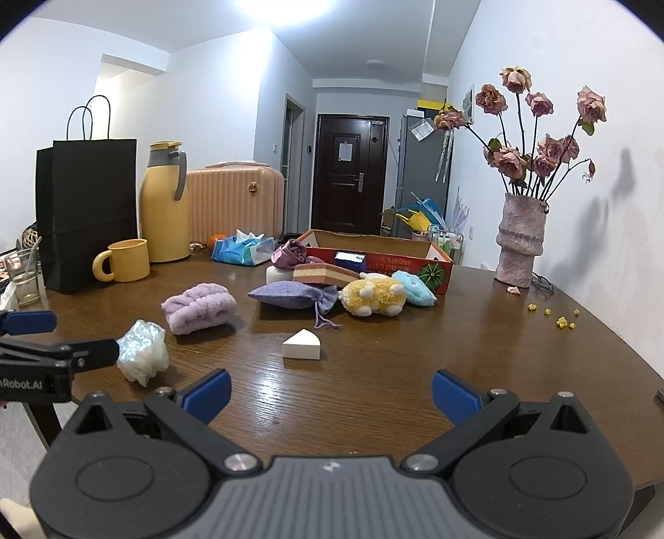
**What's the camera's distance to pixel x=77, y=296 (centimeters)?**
48.1 cm

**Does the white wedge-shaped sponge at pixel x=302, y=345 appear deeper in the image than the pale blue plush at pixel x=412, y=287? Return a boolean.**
false

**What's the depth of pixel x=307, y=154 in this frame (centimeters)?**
449.9 cm

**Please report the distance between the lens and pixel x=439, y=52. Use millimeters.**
2410 mm

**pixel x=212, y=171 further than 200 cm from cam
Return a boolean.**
false

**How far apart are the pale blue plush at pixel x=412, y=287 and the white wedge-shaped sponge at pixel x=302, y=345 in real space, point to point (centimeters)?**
25.7 cm

